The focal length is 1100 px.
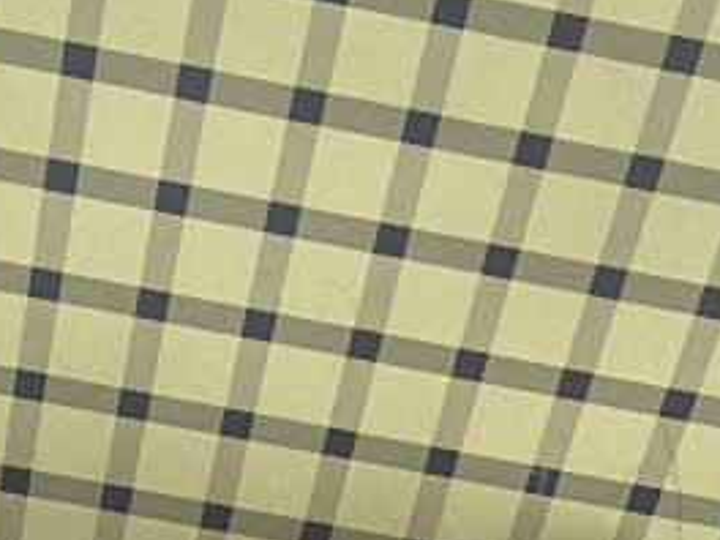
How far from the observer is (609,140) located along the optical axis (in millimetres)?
113

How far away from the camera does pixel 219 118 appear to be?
107 mm

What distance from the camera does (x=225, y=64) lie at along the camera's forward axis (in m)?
0.106

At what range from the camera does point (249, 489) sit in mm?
117

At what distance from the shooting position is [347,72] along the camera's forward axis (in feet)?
0.355
